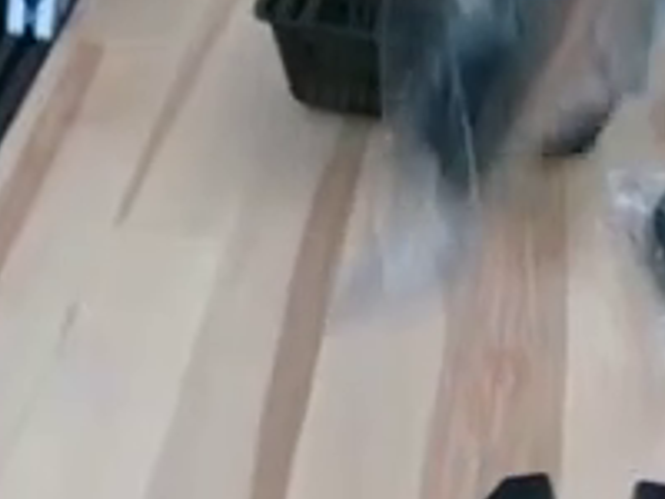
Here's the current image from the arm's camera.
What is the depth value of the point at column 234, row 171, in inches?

I'd say 18 in.

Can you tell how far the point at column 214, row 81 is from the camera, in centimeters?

Estimated at 48 cm.

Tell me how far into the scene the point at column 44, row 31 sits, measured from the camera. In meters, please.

Around 0.50 m.

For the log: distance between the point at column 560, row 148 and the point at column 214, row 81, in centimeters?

Best guess: 15 cm.

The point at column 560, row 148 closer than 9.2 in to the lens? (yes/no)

no

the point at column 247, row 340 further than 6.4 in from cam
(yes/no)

yes

